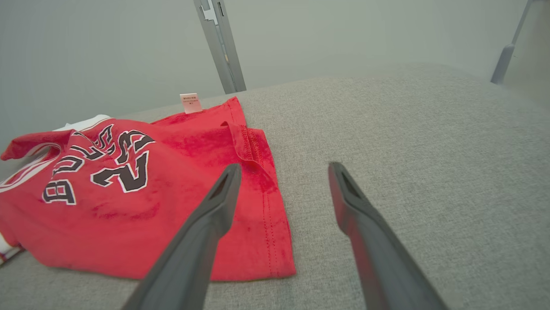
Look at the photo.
**Question:** Straight-line distance, the spot at pixel (158,123) to the spot at pixel (409,55)?
[A] 30.5 inches
[B] 15.8 inches
**Answer:** A

**Question:** Okay, the spot at pixel (77,214) versus the spot at pixel (158,123): which one's closer to the camera?
[A] the spot at pixel (158,123)
[B] the spot at pixel (77,214)
**Answer:** B

**Question:** How much further from the camera does the spot at pixel (300,29) appear to be than the spot at pixel (483,258)?
[A] 19.9 inches
[B] 11.5 inches
[C] 6.7 inches
**Answer:** A

**Question:** what is distance between the spot at pixel (250,166) and the spot at pixel (329,242)
[A] 4.0 inches
[B] 2.4 inches
**Answer:** A

